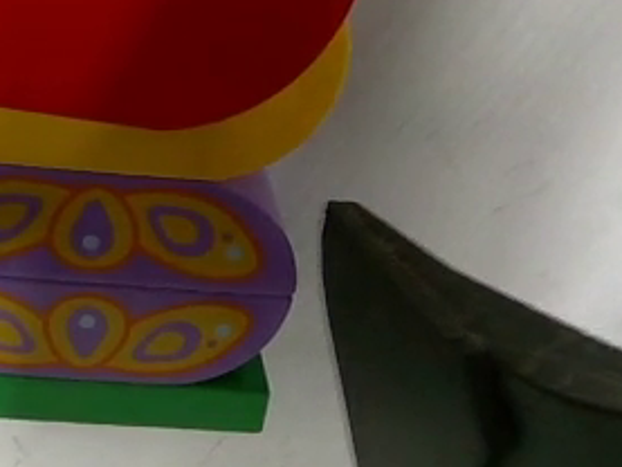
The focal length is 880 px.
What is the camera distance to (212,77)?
87 mm

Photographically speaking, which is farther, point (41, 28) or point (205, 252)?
point (205, 252)

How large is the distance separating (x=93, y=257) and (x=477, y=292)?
47 mm

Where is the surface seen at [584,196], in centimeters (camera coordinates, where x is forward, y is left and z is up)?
(18.3, -5.2, 0.8)

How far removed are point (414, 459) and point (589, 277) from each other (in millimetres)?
100

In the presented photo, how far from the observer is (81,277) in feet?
0.37

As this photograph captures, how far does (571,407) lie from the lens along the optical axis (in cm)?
7.0

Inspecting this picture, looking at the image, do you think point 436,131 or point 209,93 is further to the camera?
point 436,131

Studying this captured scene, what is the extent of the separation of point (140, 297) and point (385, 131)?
6.6 cm

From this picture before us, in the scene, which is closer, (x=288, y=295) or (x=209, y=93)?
(x=209, y=93)

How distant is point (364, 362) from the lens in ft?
0.41

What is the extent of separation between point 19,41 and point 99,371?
57mm

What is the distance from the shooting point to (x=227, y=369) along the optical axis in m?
0.13

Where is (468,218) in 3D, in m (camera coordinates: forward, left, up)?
(0.180, -0.030, 0.003)

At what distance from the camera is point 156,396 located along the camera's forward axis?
0.419 feet

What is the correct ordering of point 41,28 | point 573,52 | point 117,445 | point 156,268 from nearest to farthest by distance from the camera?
point 41,28
point 156,268
point 573,52
point 117,445

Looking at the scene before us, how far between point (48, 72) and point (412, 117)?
93 millimetres

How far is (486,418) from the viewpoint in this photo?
0.09 metres

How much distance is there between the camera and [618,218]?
0.19 meters

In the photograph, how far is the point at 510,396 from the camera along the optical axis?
0.262 ft

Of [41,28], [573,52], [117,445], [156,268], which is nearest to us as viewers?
[41,28]

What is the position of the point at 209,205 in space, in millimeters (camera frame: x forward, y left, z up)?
(115, 13, 4)
